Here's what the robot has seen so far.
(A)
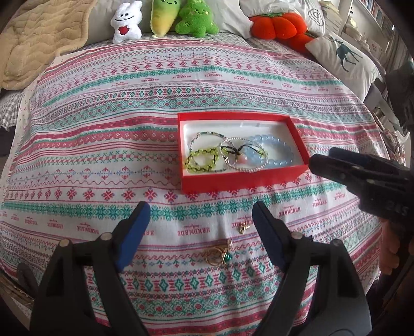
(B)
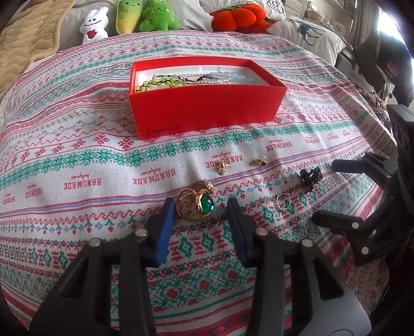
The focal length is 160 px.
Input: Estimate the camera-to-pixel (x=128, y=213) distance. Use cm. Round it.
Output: approx. 11 centimetres
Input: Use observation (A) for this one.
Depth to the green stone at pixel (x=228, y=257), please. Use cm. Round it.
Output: approx. 16 centimetres
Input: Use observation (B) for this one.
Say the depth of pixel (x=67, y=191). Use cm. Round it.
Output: approx. 10 centimetres
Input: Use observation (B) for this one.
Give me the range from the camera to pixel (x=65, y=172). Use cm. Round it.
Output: approx. 11 centimetres
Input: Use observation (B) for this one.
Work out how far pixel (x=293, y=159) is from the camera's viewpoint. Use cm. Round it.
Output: approx. 16 centimetres
